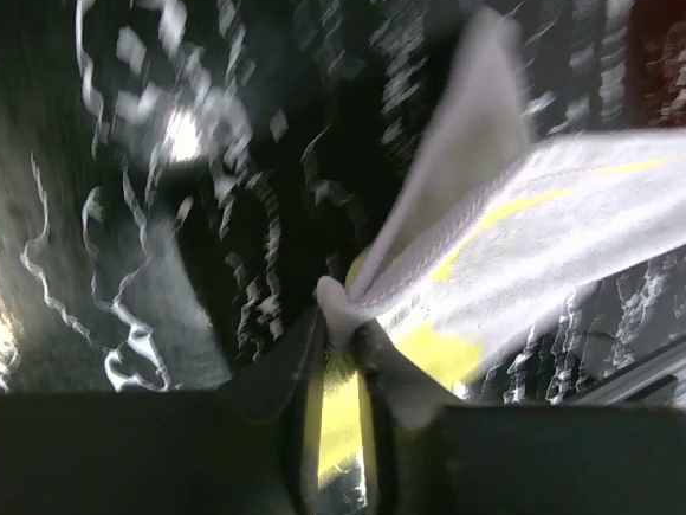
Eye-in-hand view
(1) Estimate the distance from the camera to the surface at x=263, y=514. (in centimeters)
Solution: 6.1 centimeters
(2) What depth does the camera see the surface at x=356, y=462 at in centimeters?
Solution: 33.1 centimeters
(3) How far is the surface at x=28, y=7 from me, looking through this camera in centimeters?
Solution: 16.6 centimeters
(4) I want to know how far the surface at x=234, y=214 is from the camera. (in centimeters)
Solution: 22.8 centimeters
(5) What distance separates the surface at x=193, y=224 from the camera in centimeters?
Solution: 22.0 centimeters
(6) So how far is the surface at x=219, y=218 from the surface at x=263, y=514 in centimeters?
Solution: 17.9 centimeters
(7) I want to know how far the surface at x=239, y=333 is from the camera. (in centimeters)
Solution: 25.1 centimeters
